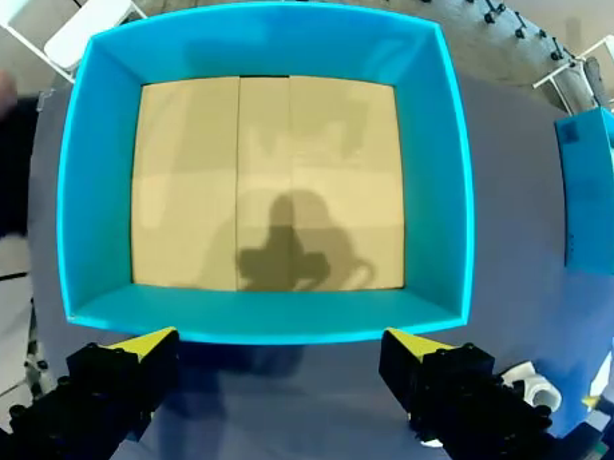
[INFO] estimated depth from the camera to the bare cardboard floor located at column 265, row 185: 34 cm
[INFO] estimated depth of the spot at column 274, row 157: 34 cm
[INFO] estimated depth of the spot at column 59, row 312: 31 cm
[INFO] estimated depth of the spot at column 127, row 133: 30 cm
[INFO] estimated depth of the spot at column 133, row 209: 32 cm
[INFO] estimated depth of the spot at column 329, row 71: 33 cm
